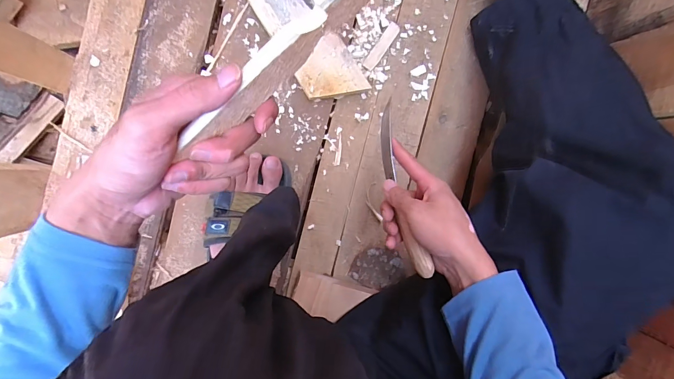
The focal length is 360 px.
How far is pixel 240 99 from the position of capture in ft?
0.75

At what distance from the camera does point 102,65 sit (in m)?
0.51

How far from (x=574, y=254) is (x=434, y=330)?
0.17m

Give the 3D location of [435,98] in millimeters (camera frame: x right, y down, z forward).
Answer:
(159, -148, 579)

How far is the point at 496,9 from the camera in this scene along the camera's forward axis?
526 millimetres

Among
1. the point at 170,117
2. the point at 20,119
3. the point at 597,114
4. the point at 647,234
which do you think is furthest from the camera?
the point at 20,119

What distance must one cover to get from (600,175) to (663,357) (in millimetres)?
198

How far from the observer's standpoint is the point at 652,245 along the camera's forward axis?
0.32 metres

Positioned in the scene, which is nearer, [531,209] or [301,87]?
[531,209]

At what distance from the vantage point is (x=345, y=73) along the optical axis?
0.53 m

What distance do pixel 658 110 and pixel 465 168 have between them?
0.24 meters

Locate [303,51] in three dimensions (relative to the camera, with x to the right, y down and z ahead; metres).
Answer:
(-0.021, -0.088, 0.228)

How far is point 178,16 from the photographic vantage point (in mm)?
514

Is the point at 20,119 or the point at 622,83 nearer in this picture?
the point at 622,83

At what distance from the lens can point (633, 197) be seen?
1.059 feet

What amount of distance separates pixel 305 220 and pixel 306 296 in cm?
11.5

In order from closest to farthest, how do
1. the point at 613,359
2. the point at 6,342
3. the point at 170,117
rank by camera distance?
1. the point at 170,117
2. the point at 6,342
3. the point at 613,359

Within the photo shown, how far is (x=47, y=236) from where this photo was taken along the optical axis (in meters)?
0.23

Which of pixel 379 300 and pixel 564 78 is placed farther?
pixel 379 300

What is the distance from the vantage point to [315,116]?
551 mm

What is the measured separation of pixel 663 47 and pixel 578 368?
0.41 metres

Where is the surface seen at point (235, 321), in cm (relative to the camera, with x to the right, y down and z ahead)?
(-4.1, 5.4, 14.5)

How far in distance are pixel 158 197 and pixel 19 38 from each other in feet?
1.08
